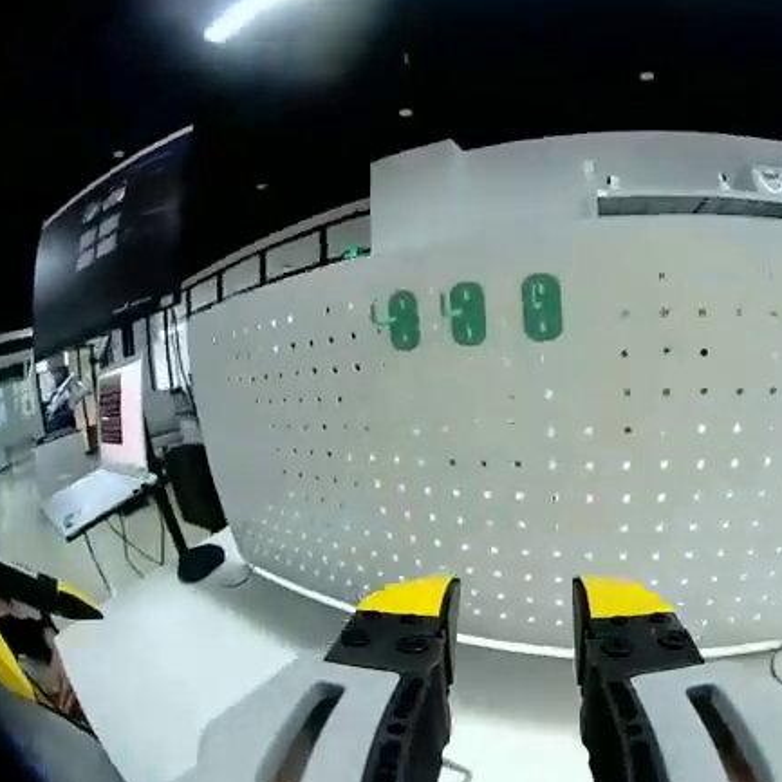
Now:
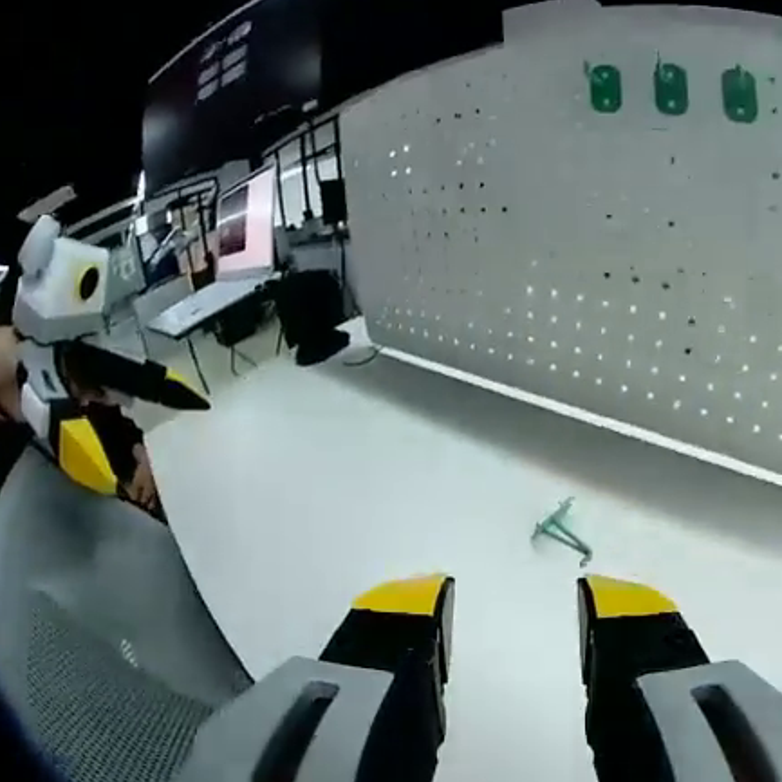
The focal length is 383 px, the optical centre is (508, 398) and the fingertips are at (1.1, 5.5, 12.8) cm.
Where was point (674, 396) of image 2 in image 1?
[554, 597]
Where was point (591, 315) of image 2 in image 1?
[450, 533]
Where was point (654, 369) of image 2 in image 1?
[527, 576]
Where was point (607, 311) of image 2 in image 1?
[466, 528]
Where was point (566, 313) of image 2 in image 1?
[424, 532]
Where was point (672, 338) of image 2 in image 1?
[538, 546]
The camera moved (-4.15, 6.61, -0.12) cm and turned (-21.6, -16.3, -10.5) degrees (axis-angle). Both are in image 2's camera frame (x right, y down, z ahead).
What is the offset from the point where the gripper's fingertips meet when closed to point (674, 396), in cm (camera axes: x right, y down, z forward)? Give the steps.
Match in image 1: (554, 597)
Lens distortion: too large to triangulate
Depth ≈ 31.7 cm
Right of the camera ≈ 14.7 cm
Down from the camera ≈ -0.2 cm
Offset = (right, down, depth) − fingertips = (14.7, -0.2, 31.7) − (1.1, 5.5, 12.8) = (13.6, -5.7, 18.9) cm
Between the fingers? no
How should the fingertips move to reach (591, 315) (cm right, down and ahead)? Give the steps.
Match in image 1: (450, 533)
Lens distortion: too large to triangulate
Depth ≈ 33.0 cm
Right of the camera ≈ 7.4 cm
Down from the camera ≈ -7.5 cm
Offset = (right, down, depth) − fingertips = (7.4, -7.5, 33.0) − (1.1, 5.5, 12.8) = (6.3, -13.0, 20.2) cm
Between the fingers? no
